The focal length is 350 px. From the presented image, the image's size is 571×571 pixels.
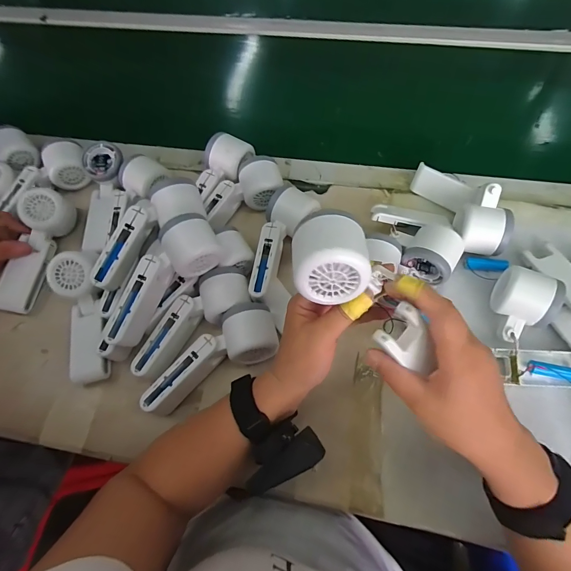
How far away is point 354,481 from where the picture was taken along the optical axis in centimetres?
36.8

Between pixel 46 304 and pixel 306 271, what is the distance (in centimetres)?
38.2

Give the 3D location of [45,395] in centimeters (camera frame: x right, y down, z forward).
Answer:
(-27.6, 12.6, 40.8)

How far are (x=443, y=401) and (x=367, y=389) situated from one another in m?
0.16

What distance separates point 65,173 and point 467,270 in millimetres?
558

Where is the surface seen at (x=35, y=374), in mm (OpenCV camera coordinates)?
(-293, 104, 416)

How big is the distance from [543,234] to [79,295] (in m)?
0.58

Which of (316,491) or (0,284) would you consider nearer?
(316,491)

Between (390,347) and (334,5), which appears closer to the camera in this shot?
(390,347)

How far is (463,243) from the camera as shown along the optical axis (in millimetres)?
419

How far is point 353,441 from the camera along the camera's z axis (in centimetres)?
38.4

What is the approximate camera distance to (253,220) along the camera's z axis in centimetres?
51.0

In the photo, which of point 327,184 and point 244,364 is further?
point 327,184

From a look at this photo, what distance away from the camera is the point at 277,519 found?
1.319 ft

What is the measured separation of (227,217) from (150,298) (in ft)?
0.53

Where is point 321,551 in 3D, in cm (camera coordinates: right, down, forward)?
(3.8, 28.5, 38.1)

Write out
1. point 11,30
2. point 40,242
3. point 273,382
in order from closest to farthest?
point 273,382 → point 40,242 → point 11,30

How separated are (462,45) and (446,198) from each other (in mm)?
459

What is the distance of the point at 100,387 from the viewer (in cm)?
41.0

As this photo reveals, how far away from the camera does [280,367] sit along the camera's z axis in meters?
0.31

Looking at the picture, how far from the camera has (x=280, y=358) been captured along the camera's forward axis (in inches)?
12.38

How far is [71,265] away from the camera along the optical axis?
0.42 m

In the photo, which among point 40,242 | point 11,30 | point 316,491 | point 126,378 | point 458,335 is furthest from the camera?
point 11,30
